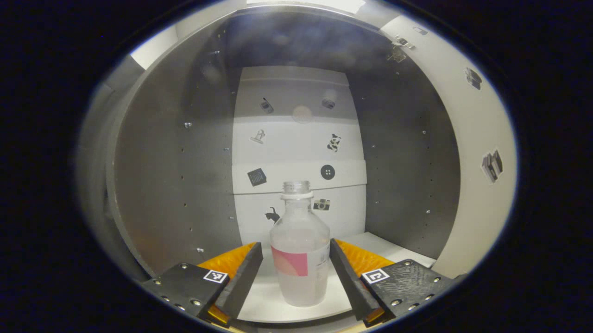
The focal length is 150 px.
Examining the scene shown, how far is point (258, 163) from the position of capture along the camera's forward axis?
36.2 centimetres

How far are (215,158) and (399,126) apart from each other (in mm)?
381

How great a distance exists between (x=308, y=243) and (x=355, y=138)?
0.39 m

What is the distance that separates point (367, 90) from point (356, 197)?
0.36 m

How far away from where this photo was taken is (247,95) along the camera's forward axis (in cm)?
37.5

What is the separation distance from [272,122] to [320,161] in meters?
0.18

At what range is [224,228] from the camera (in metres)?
0.24

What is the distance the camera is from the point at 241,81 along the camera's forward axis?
376 millimetres

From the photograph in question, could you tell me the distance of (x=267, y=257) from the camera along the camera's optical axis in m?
0.28

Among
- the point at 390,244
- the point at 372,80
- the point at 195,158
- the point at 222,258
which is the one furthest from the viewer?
the point at 372,80

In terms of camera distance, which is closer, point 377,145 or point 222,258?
point 222,258

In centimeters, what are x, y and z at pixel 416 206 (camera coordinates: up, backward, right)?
(-8.6, -21.0, 23.9)

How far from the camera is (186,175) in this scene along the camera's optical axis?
14.1cm

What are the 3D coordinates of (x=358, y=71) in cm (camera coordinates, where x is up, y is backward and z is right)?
(35.4, -35.1, 20.7)

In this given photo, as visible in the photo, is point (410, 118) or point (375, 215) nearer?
point (410, 118)

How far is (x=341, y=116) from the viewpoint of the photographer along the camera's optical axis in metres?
0.41

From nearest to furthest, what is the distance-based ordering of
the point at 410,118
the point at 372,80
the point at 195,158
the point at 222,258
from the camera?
the point at 222,258
the point at 195,158
the point at 410,118
the point at 372,80

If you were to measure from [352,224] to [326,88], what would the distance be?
497 mm

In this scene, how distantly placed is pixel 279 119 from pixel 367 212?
0.40 meters

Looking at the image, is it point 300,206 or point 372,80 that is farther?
point 372,80

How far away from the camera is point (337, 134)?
1.329ft

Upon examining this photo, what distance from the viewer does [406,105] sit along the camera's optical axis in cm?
21.8

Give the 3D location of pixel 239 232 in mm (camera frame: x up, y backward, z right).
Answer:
(-193, -332, -145)
